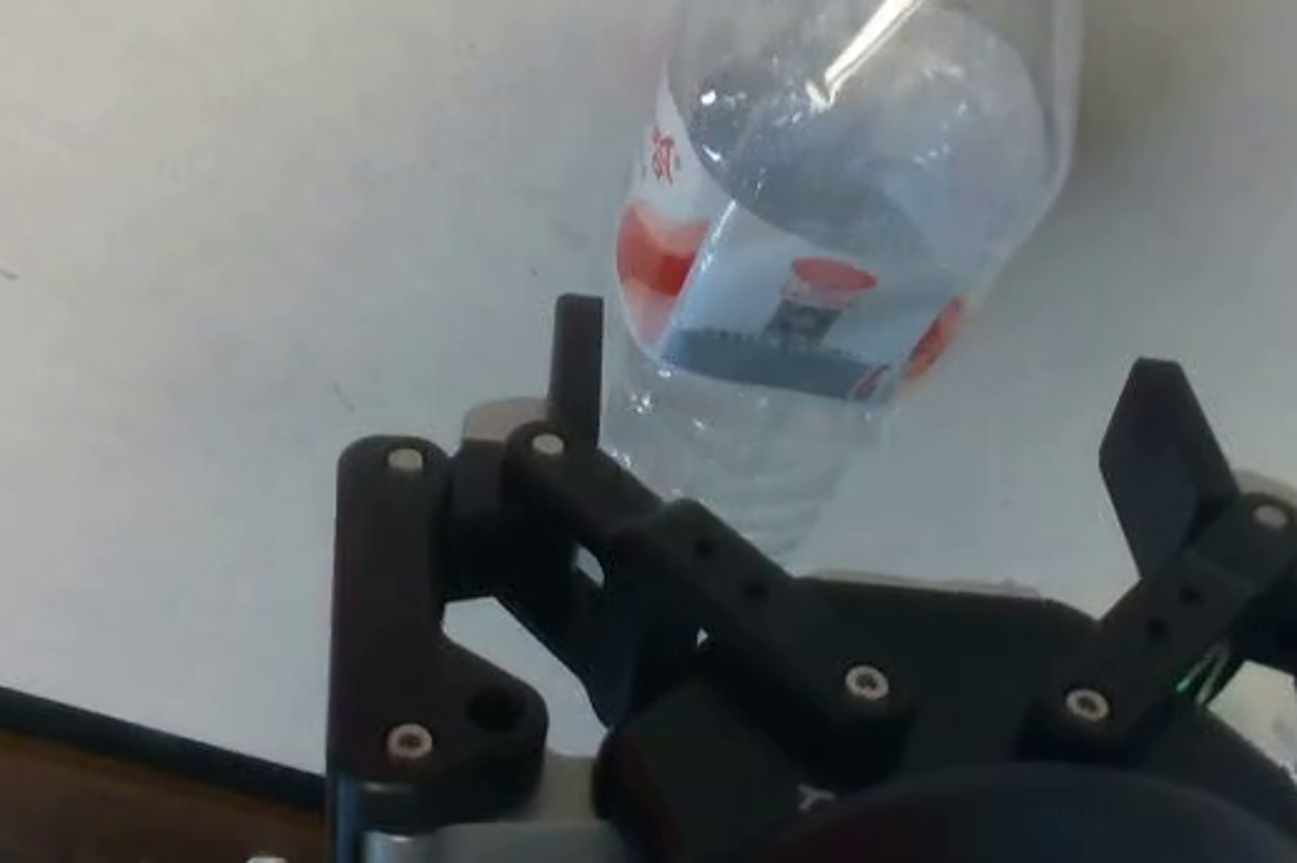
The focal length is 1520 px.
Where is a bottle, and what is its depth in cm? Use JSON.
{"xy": [859, 136], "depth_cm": 22.8}
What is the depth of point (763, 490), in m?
0.31
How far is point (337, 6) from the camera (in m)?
0.28
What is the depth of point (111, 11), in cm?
28.3
